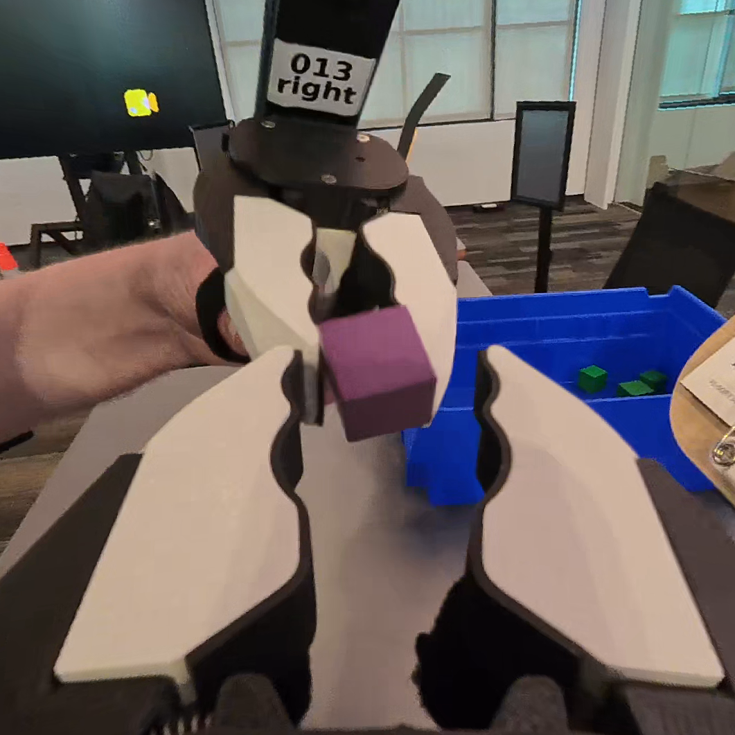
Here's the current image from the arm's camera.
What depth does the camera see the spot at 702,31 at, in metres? It's about 4.501 metres away.
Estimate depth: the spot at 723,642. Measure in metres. It's 0.062 metres away.
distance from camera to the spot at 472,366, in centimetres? Roughly 60.0 centimetres from the viewpoint.
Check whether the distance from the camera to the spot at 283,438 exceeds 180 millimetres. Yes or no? no
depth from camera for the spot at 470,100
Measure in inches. The depth is 196.5 inches.
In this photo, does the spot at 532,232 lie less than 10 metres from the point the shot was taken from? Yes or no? yes
